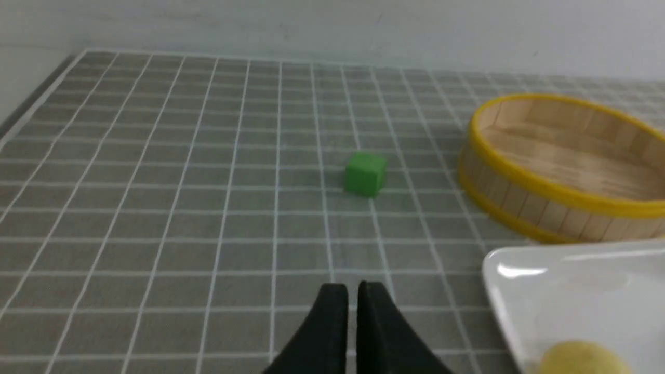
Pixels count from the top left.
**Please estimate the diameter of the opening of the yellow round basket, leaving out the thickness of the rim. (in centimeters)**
20

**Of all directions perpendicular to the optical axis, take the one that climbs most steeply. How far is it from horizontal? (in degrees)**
53

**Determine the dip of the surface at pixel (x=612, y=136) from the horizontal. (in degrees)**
75

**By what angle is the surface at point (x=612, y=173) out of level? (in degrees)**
7

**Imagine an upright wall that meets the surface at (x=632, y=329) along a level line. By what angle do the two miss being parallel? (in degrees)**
89

